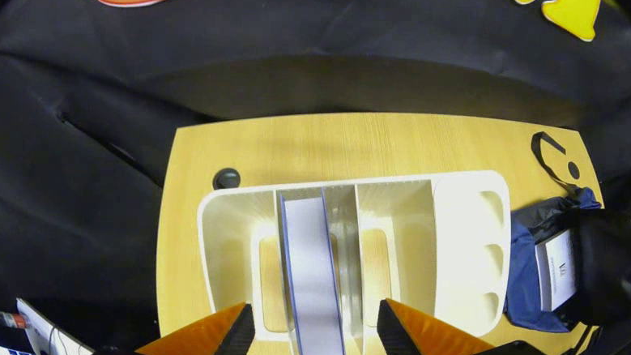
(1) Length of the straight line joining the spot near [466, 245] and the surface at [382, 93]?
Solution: About 35.9 centimetres
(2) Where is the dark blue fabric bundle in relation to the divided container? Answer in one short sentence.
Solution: The dark blue fabric bundle is next to the container, on its right side.
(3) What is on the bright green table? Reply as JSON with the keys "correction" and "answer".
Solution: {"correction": "The table is not bright green; it is a light yellowish wood colour.", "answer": "a cream-coloured container with compartments"}
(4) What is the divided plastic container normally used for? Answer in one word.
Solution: Storage
